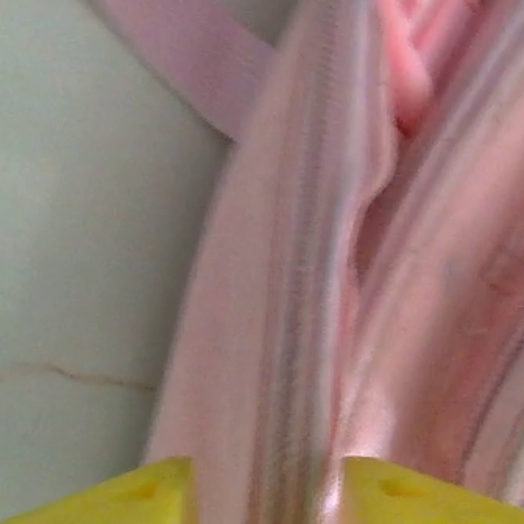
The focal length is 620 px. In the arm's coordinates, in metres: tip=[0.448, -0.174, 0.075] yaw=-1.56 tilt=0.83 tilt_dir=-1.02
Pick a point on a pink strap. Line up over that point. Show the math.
Pink strap: at (183, 31)
Going straight down, the gripper lands at: (268, 489)
Gap right in the picture: about 0.022 m, ignoring height (the point only appears left of the landing spot because of the viewpoint)
Gap up in the picture: about 0.085 m
Picture right, in the arm's axes = (cos(yaw), sin(yaw)) = (cos(-1.56), sin(-1.56)) = (0.011, -1.000)
Picture up, in the arm's axes = (-sin(yaw), cos(yaw)) = (1.000, 0.011)
Move = gap right * picture right + gap up * picture up = 0.022 * (0.011, -1.000) + 0.085 * (1.000, 0.011) = (0.085, -0.021) m
New position = tip + move = (0.448, -0.174) + (0.085, -0.021) = (0.533, -0.195) m
Length of the move = sqrt(0.085^2 + (-0.021)^2) = 0.088 m
Already lined up (within 0.02 m)? 0.088 >= 0.02, so no
